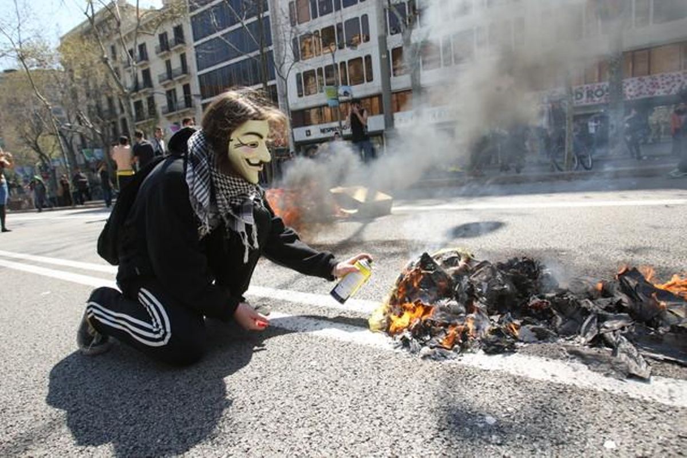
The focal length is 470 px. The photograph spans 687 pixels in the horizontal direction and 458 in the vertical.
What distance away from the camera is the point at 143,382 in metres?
2.27

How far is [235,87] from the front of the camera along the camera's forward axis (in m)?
2.71

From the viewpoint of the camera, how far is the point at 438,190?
9.43 meters

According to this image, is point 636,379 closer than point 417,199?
Yes

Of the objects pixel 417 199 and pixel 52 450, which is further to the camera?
pixel 417 199

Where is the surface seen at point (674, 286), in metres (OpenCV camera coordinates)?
(1.75, 0.30, 2.48)

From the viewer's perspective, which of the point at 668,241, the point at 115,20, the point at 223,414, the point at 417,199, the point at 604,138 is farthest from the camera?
the point at 115,20

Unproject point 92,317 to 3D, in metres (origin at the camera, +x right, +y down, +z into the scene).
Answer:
(-1.34, 0.47, 2.51)

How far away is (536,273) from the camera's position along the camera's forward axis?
2773 mm

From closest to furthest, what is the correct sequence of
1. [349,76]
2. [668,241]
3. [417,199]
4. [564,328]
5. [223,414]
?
[223,414] < [564,328] < [668,241] < [417,199] < [349,76]

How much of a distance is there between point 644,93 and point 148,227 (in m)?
12.5

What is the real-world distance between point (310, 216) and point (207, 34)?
40.8 m

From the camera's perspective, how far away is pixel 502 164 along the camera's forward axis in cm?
1055

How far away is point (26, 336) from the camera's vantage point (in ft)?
10.8

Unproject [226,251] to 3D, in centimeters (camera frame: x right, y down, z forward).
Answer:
(-64, 12, 260)

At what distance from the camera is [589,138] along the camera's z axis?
11.5 meters

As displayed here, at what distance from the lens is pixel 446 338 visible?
2.29 metres

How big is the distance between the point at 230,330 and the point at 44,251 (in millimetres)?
6092

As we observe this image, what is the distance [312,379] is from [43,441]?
1.10 meters

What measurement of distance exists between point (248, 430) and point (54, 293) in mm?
3604

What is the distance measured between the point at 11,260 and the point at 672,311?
801 cm

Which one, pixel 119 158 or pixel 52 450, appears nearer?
pixel 52 450

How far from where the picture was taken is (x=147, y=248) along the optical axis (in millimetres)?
2416
